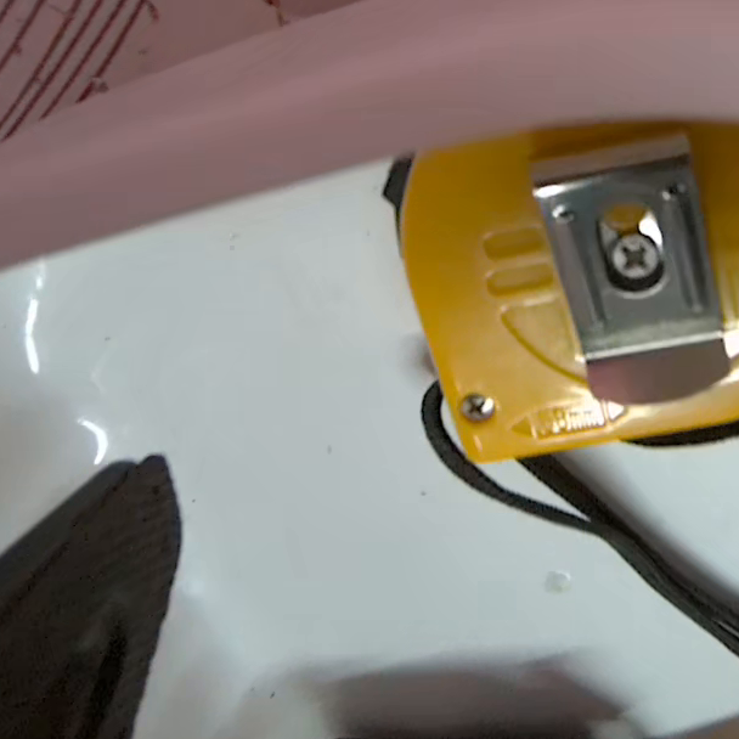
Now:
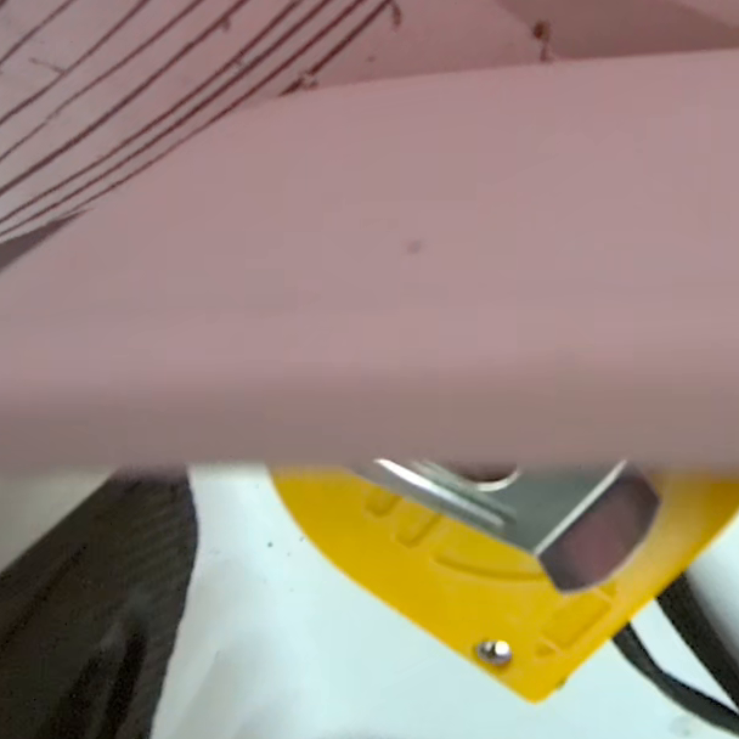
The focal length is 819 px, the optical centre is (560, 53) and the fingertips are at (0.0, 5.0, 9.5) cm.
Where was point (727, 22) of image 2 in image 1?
out of view
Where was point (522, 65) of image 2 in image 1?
[265, 31]
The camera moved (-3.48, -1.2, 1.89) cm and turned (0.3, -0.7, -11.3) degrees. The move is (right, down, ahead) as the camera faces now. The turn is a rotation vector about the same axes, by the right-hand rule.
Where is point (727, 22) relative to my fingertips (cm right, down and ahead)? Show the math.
Same point in image 1: out of view, so can't triangulate
Estimated depth ≈ 9.4 cm
Right of the camera = (x - centre x) * depth / focal length = (727 - 560) * 9.4 / 819 = 1.9 cm
Down from the camera = (y - centre y) * depth / focal length = (22 - 53) * 9.4 / 819 = -0.4 cm
Offset = (right, down, depth) - fingertips = (1.9, -0.4, 9.4) - (0.0, 5.0, 9.5) = (1.9, -5.4, -0.1) cm
If I closed now, would that point be between the fingertips? no
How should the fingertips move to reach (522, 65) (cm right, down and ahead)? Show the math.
Same point in image 1: (265, 31)
Lens distortion: small
Without the rotation = (265, 31) rotated by (-0.3, 0.7, 11.3) degrees = (286, -21)
Parallax in x = 286 - 522 = -236 px
Pixels from centre = 286 - 560 = -274 px
Depth = (focal length * move right - pixels from centre * move ahead) / parallax = (819 * (-3.48) - (-274) * 1.89) / (-236) = (-2850.12 - (-517.86)) / (-236) = -2332.26 / (-236) = 9.9 cm
Right of the camera = (x - centre x) * depth / focal length = (522 - 560) * 9.9 / 819 = -0.5 cm
Down from the camera = (y - centre y) * depth / focal length = (65 - 53) * 9.9 / 819 = 0.1 cm
Offset = (right, down, depth) - fingertips = (-0.5, 0.1, 9.9) - (0.0, 5.0, 9.5) = (-0.5, -4.9, 0.4) cm
If I closed now, would that point be between the fingertips? no
